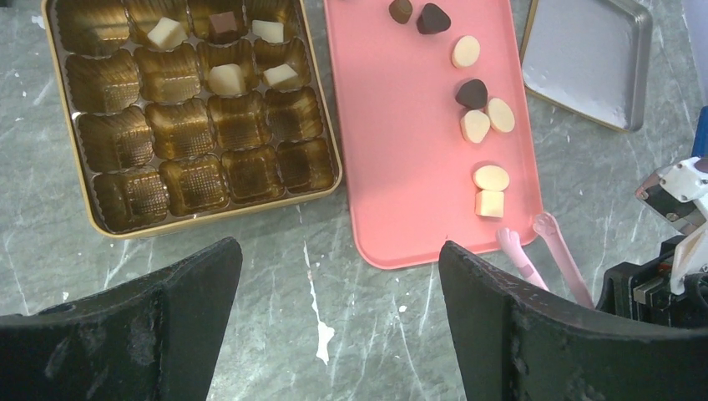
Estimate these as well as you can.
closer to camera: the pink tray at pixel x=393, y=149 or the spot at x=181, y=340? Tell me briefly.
the spot at x=181, y=340
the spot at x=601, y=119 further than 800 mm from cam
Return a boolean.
false
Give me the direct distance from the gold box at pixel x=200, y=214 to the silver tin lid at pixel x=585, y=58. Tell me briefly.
Approximately 489 mm.
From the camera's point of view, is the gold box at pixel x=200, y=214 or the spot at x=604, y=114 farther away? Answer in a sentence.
My answer is the spot at x=604, y=114.
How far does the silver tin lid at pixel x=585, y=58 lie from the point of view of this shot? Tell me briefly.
Estimated at 454 mm.
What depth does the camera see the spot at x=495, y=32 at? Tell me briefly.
Roughly 414 mm from the viewpoint.
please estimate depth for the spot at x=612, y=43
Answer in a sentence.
It's about 472 mm away.
